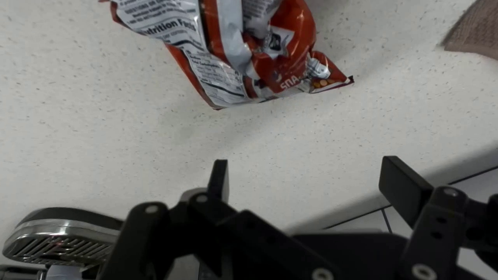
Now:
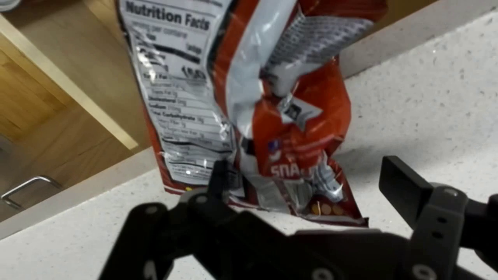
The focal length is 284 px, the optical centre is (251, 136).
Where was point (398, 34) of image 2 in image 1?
out of view
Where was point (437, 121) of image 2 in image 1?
out of view
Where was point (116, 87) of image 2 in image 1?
out of view
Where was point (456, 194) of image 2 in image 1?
on the gripper
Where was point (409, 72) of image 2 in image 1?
out of view
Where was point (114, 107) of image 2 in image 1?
out of view
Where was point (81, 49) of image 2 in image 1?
out of view
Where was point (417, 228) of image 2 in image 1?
on the gripper
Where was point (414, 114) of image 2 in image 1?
out of view
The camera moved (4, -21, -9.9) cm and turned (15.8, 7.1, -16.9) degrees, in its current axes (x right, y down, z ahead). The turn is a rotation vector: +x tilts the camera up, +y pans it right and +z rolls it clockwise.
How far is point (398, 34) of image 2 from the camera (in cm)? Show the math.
Same point in image 1: out of view, so can't triangulate
Estimated depth ≈ 15.2 cm
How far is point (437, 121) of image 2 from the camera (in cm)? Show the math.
Same point in image 1: out of view, so can't triangulate
Estimated depth ≈ 16.0 cm
